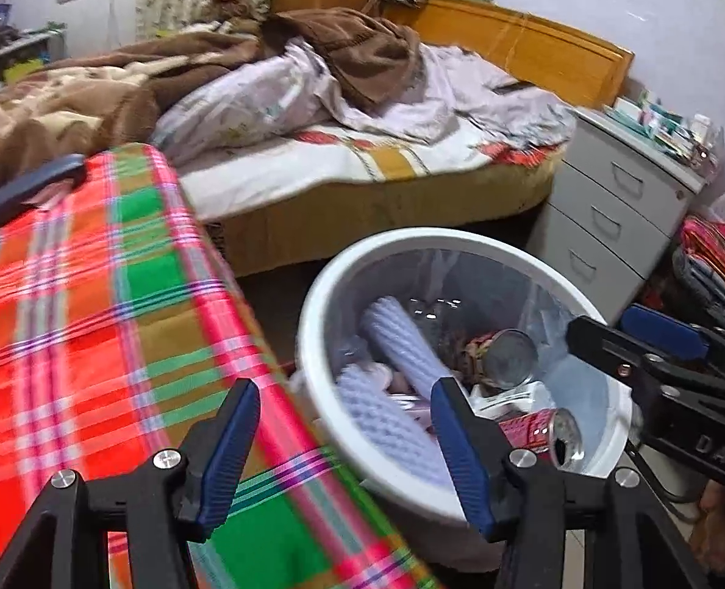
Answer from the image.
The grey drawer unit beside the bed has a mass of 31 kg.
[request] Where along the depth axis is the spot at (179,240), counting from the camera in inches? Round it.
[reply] 11
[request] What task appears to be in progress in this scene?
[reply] Putting rubbish into a bin
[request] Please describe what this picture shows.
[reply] The picture shows a bedroom with a bed covered in rumpled bedding, a grey drawer unit, a surface with a colourful plaid cloth, and an open lined bin holding cans and other items, with black and blue gripper fingers in the foreground.
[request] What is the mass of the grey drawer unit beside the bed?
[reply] The grey drawer unit has a mass of 31 kg.
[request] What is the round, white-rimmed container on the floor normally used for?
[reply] Holding rubbish
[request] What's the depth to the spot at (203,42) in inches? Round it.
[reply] 43
